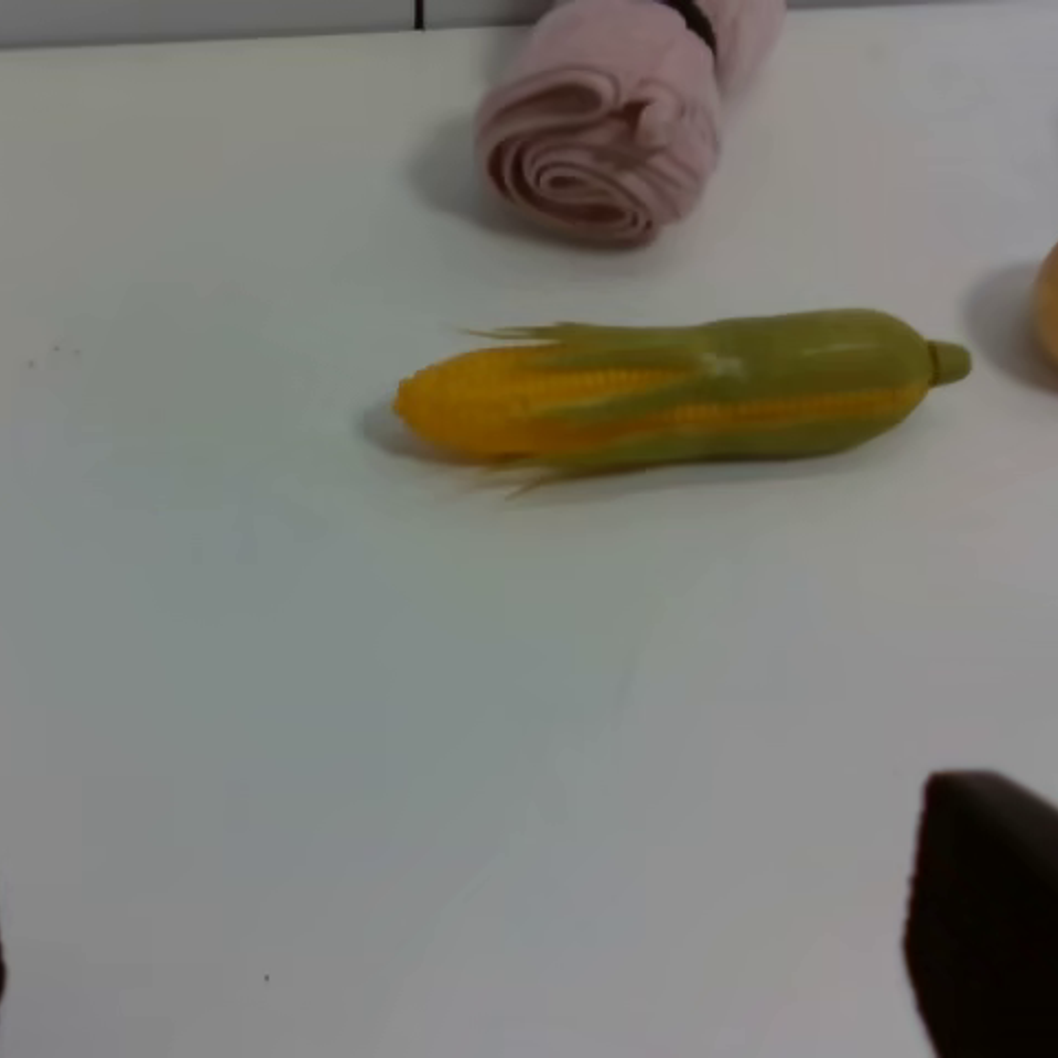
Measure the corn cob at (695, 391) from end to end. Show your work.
Physical span ≈ 19.4 cm
Edges: (395, 408), (958, 378)
Apparent span = √((958 − 395)² + (408 − 378)²) = 564 px
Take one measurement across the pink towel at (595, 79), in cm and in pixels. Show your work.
Physical span ≈ 7.9 cm
Edges: (527, 47), (720, 139)
Apparent span = √((720 − 527)² + (139 − 47)²) = 214 px
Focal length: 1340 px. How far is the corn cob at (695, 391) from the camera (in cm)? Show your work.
Depth = focal length × physical span / apparent span = 1340 × 19.4 / 564 = 46.1 cm
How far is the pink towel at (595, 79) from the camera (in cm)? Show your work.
Depth = focal length × physical span / apparent span = 1340 × 7.9 / 214 = 49.5 cm
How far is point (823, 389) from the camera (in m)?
0.440
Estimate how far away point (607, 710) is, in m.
0.392
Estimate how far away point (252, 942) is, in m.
0.347
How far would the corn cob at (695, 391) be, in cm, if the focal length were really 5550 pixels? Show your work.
Depth = focal length × physical span / apparent span = 5550 × 19.4 / 564 = 190.9 cm
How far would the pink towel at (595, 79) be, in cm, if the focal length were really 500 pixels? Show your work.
Depth = focal length × physical span / apparent span = 500 × 7.9 / 214 = 18.5 cm
